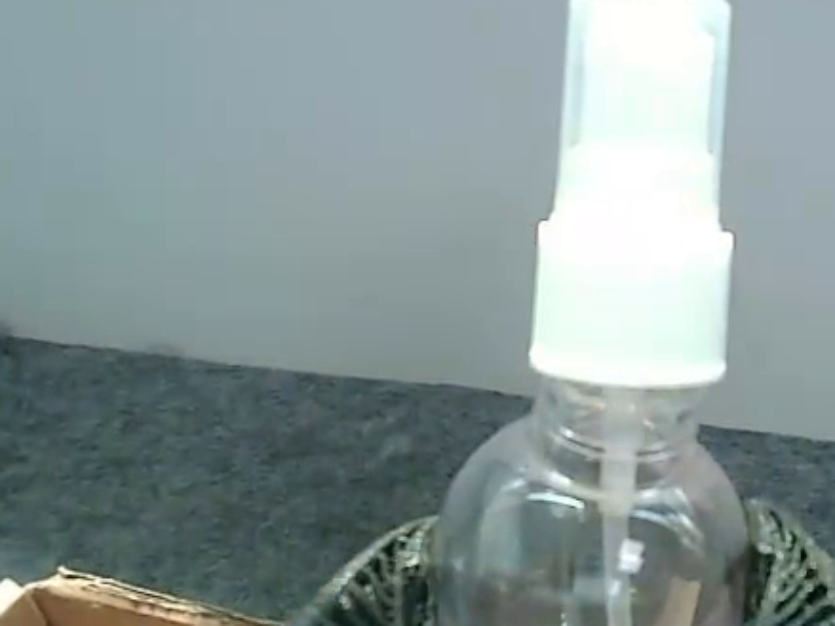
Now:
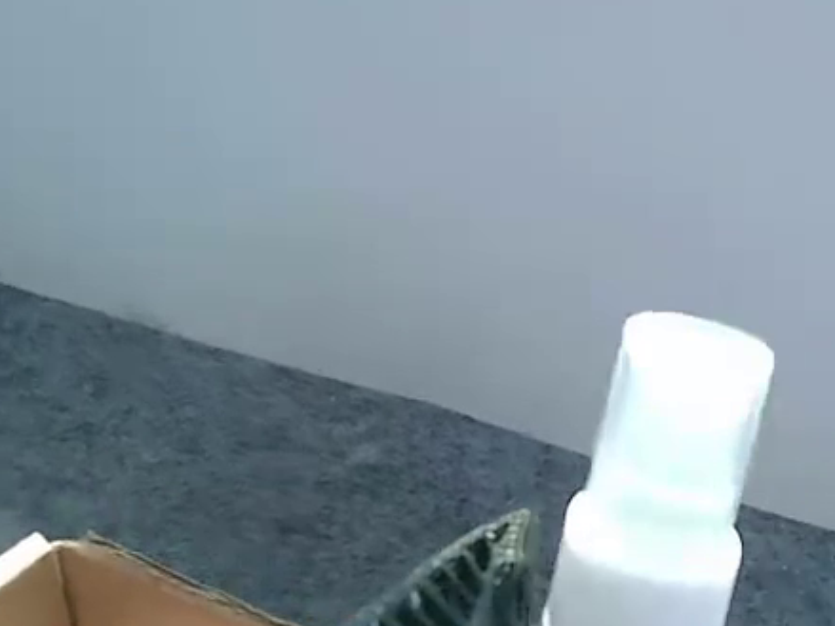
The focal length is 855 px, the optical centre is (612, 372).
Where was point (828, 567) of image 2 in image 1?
out of view
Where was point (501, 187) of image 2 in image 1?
[483, 145]
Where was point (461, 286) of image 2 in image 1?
[464, 258]
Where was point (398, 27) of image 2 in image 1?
out of view
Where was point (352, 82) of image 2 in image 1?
[313, 64]
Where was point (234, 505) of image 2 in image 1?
[272, 515]
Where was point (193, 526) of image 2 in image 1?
[232, 541]
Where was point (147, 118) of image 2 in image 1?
[122, 143]
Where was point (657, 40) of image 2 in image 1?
out of view
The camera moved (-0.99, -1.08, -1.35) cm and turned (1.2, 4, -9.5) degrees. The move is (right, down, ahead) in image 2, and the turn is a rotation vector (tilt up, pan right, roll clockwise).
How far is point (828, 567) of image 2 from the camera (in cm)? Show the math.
In image 1: out of view, so can't triangulate
Depth ≈ 29.3 cm
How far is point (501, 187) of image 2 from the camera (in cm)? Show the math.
In image 1: (483, 145)
Lens distortion: small
Without the rotation = (483, 145) rotated by (-1.2, -4, 9.5) degrees = (461, 138)
Parallax in y = 138 - 187 = -49 px
Pixels from centre = 138 - 372 = -234 px
Depth = (focal length × move down - pixels from centre × move ahead) / parallax = (855 × (-1.08) - (-234) × (-1.35)) / (-49) = (-923.4 - 315.9) / (-49) = -1239.3 / (-49) = 25.3 cm
